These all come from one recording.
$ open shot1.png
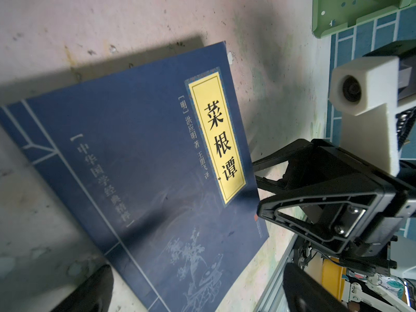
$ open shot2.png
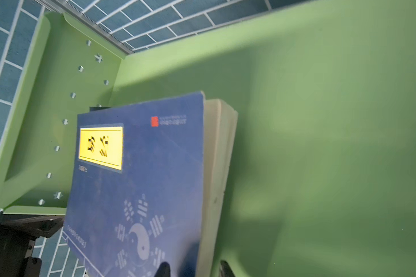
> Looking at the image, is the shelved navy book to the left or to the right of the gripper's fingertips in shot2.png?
Left.
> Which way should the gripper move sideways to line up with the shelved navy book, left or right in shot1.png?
Left.
